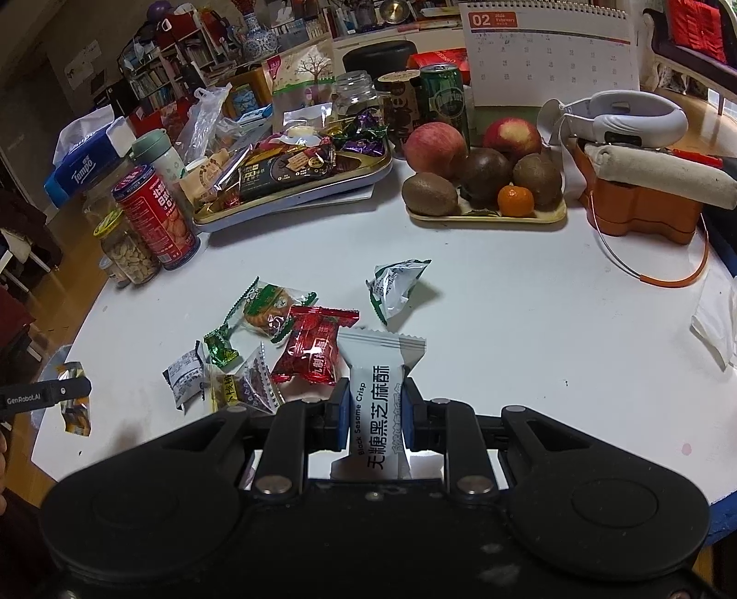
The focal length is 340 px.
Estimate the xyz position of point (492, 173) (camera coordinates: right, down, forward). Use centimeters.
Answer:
(12.7, -14.1, 34.6)

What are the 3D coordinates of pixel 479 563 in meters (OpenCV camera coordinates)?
(0.015, 0.038, 0.037)

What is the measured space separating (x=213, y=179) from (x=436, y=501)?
0.539 m

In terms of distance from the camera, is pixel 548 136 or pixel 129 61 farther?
pixel 129 61

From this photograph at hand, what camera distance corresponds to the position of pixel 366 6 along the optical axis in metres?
1.787

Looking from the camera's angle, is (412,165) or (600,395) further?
(412,165)

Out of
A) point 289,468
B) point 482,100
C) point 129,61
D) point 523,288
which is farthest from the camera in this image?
point 129,61

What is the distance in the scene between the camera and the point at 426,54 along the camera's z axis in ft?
1.882

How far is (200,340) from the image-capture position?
352mm

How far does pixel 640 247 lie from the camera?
29.2 centimetres

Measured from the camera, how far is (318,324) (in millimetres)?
282

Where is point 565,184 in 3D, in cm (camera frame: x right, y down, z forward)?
(21.6, -13.5, 33.6)

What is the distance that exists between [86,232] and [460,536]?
2865mm

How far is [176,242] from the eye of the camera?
1.454 feet

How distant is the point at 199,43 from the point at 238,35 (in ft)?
1.155

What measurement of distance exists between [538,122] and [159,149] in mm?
547

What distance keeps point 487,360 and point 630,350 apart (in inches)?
5.10

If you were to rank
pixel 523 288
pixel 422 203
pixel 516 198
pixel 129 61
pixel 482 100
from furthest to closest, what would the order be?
pixel 129 61, pixel 482 100, pixel 422 203, pixel 516 198, pixel 523 288

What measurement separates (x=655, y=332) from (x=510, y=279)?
15.3cm

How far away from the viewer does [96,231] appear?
38.8 cm

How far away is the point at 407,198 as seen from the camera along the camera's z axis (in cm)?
37.5

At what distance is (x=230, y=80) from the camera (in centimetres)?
157.3

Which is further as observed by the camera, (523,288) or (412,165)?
(412,165)
